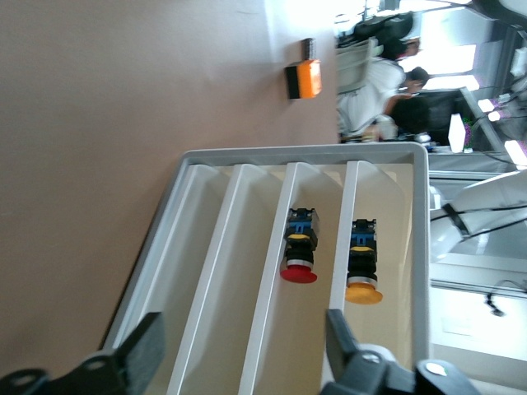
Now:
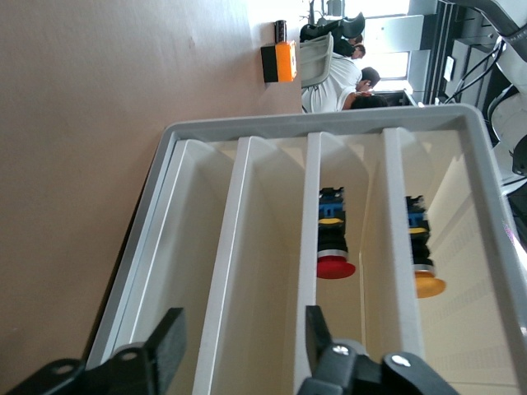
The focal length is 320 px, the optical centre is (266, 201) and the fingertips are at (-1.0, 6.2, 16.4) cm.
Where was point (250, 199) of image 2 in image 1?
[244, 213]
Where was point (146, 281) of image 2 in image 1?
[152, 282]
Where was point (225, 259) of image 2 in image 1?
[210, 267]
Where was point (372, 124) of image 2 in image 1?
[339, 157]
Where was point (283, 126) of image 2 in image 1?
[269, 156]
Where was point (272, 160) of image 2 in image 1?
[264, 182]
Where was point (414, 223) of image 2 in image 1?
[364, 242]
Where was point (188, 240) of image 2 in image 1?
[195, 246]
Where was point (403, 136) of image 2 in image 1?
[365, 167]
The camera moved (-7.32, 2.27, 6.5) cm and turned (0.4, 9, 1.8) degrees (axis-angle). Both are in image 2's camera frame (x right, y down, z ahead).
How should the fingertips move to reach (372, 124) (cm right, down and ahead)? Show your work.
Same point in image 1: (339, 157)
Lens distortion: small
Without the rotation = (339, 157) rotated by (-0.4, -9, -1.8) degrees = (286, 159)
Disparity in x = 286 - 372 = -86 px
Pixels from centre = 286 - 266 = 20 px
Depth = (focal length * move right - pixels from centre * move ahead) / disparity = (320 * (-7.32) - 20 * 6.5) / (-86) = (-2342.4 - 130) / (-86) = -2472.4 / (-86) = 28.7 cm
Right of the camera = (x - centre x) * depth / focal length = (372 - 266) * 28.7 / 320 = 9.5 cm
Down from the camera = (y - centre y) * depth / focal length = (124 - 201) * 28.7 / 320 = -6.9 cm
Offset = (right, down, depth) - fingertips = (9.5, -6.9, 28.7) - (-1.0, 6.2, 16.4) = (10.5, -13.1, 12.3) cm
Would closing now pinch that exact spot? no
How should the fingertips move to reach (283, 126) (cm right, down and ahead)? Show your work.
Same point in image 1: (269, 156)
Lens distortion: small
Without the rotation = (269, 156) rotated by (-0.4, -9, -1.8) degrees = (217, 159)
Disparity in x = 217 - 283 = -66 px
Pixels from centre = 217 - 266 = -49 px
Depth = (focal length * move right - pixels from centre * move ahead) / disparity = (320 * (-7.32) - (-49) * 6.5) / (-66) = (-2342.4 - (-318.5)) / (-66) = -2023.9 / (-66) = 30.7 cm
Right of the camera = (x - centre x) * depth / focal length = (283 - 266) * 30.7 / 320 = 1.6 cm
Down from the camera = (y - centre y) * depth / focal length = (126 - 201) * 30.7 / 320 = -7.2 cm
Offset = (right, down, depth) - fingertips = (1.6, -7.2, 30.7) - (-1.0, 6.2, 16.4) = (2.6, -13.4, 14.3) cm
Would closing now pinch that exact spot? no
